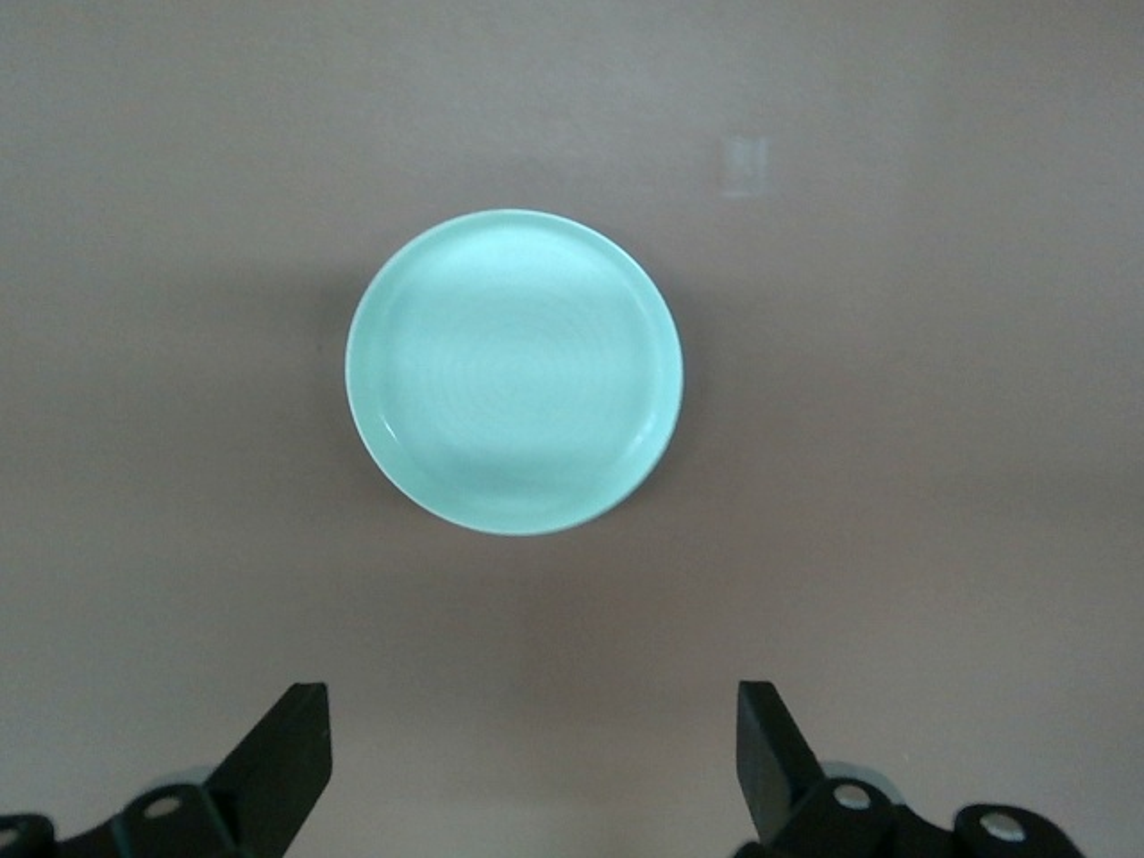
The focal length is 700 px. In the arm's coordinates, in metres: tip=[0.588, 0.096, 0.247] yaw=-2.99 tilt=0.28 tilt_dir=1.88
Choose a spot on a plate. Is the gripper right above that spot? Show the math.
Plate: pixel (513, 358)
Spot straight below the gripper: (538, 389)
Error right in the picture ≈ -0.013 m
Error up in the picture ≈ 0.019 m
Picture right, in the arm's axes = (cos(yaw), sin(yaw)) = (cos(-2.99), sin(-2.99)) = (-0.989, -0.151)
Picture up, in the arm's axes = (-sin(yaw), cos(yaw)) = (0.151, -0.989)
Move = error right × picture right + error up × picture up = -0.013 × (-0.989, -0.151) + 0.019 × (0.151, -0.989) = (0.016, -0.017) m
Goal = tip + move = (0.588, 0.096) + (0.016, -0.017) = (0.604, 0.079) m
Length of the move = √(0.016² + (-0.017)²) = 0.023 m
Lined up (within 0.02 m)? 0.023 ≥ 0.02, so no
